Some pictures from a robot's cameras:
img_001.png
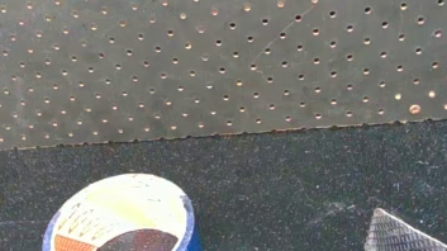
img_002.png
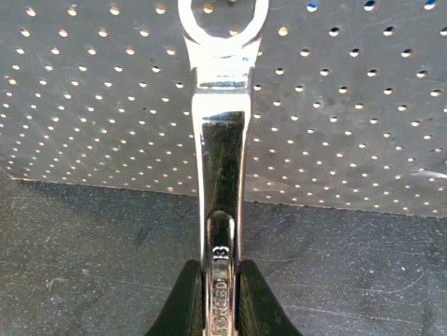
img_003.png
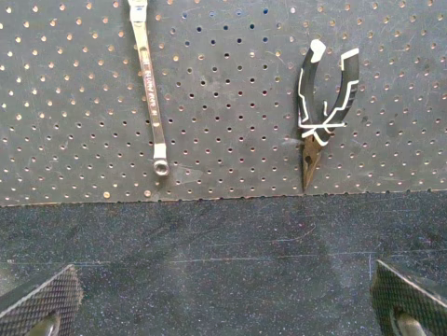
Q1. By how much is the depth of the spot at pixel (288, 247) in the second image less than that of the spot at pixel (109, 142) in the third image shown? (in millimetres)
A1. 48

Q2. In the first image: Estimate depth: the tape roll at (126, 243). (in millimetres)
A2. 293

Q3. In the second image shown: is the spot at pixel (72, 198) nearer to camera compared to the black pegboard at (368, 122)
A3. no

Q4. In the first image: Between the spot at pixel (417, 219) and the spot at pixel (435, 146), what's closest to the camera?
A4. spot at pixel (417, 219)

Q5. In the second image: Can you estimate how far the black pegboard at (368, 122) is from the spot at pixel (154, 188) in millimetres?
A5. 222

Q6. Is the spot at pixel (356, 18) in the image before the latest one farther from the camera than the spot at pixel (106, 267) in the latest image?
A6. no

